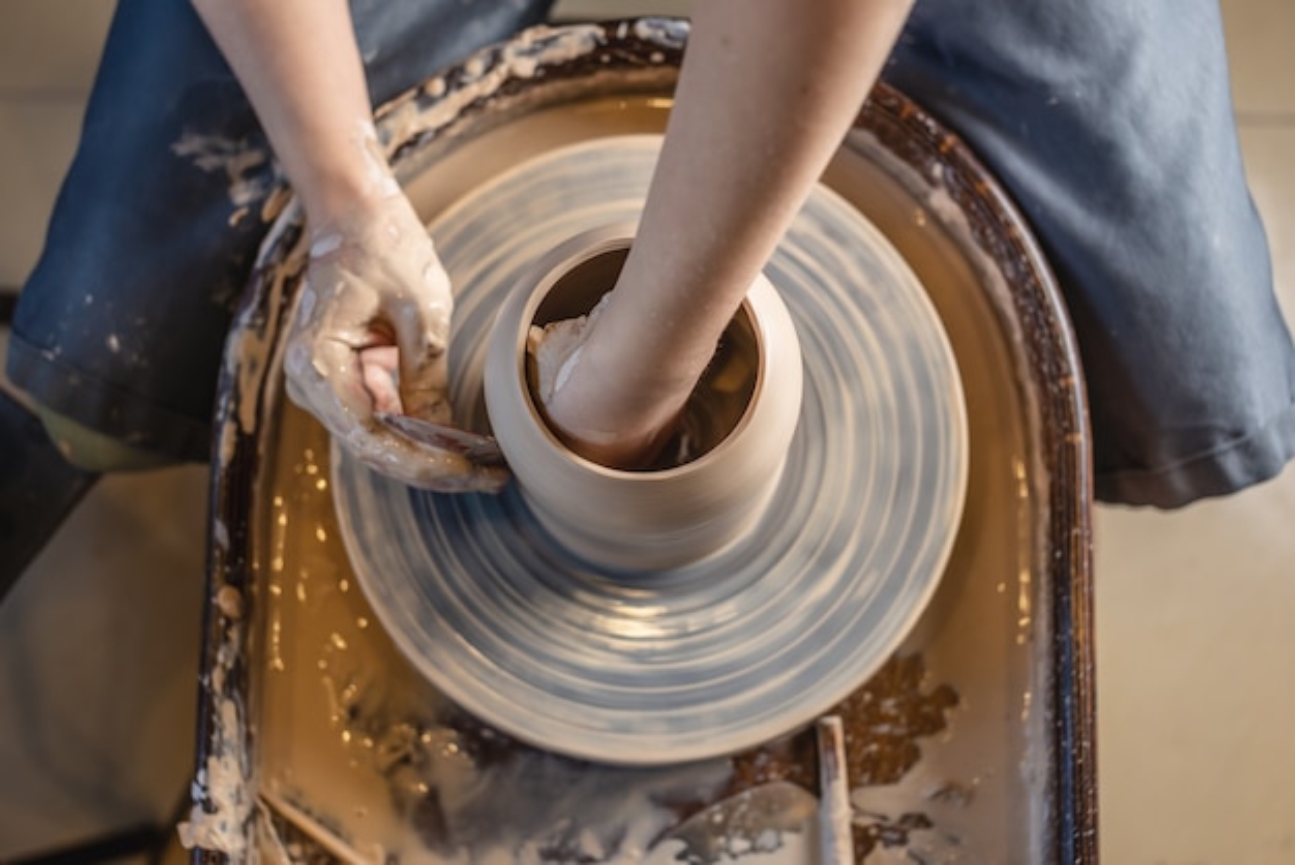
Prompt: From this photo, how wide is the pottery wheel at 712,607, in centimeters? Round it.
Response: Measured across, the pottery wheel at 712,607 comes to 31 centimeters.

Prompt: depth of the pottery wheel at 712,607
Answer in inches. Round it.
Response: The distance between the lens and the pottery wheel at 712,607 is 34 inches.

